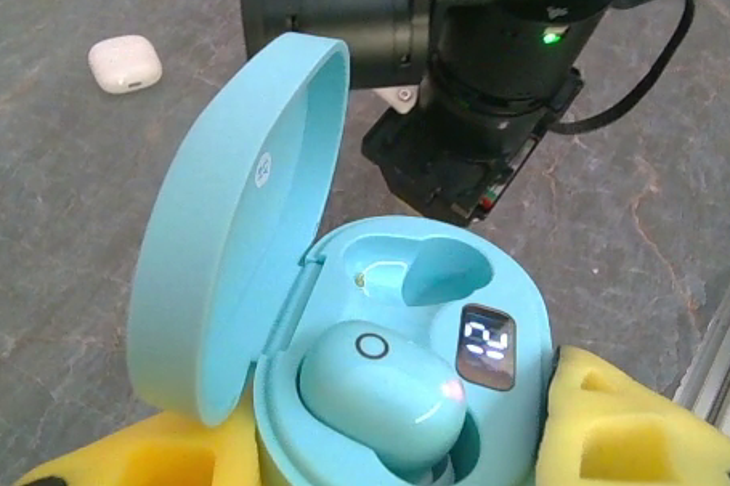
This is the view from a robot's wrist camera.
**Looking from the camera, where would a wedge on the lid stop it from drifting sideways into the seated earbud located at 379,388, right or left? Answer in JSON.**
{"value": "right"}

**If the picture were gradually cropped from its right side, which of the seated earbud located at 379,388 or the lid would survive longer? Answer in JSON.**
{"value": "the lid"}

